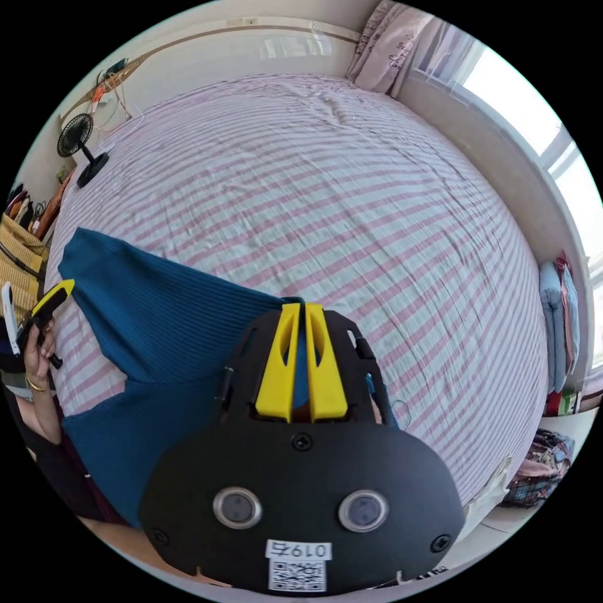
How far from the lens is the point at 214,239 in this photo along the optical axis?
0.658 ft

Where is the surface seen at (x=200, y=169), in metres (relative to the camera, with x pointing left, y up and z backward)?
(0.183, 0.241, -0.224)

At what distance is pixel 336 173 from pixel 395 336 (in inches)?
10.91

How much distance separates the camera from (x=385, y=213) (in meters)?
0.242

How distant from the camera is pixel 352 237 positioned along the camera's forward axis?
22.3cm

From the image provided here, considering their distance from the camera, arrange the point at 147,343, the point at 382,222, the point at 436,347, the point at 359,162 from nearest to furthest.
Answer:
the point at 147,343 < the point at 436,347 < the point at 382,222 < the point at 359,162

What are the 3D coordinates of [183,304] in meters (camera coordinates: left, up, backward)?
(0.131, 0.000, -0.164)

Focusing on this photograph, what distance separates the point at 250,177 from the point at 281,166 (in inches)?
2.23

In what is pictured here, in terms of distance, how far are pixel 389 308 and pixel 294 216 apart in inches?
6.75

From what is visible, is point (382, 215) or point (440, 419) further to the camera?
point (382, 215)

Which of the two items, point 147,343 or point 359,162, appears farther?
point 359,162

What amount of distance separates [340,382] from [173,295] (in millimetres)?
192

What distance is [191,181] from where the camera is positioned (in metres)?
0.217

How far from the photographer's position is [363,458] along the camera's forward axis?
3.9cm

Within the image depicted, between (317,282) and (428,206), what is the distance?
0.951 ft

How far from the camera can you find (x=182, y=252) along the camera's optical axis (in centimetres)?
19.1

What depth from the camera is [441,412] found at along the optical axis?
17.2 cm

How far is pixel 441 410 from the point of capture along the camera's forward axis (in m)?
0.173

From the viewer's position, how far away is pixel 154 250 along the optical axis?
0.606 ft

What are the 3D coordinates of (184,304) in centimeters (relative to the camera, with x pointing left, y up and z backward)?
(12.9, 0.1, -16.4)

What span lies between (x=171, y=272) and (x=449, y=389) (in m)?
0.390

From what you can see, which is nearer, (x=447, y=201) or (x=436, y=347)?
(x=436, y=347)

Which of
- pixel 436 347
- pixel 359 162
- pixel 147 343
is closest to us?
pixel 147 343
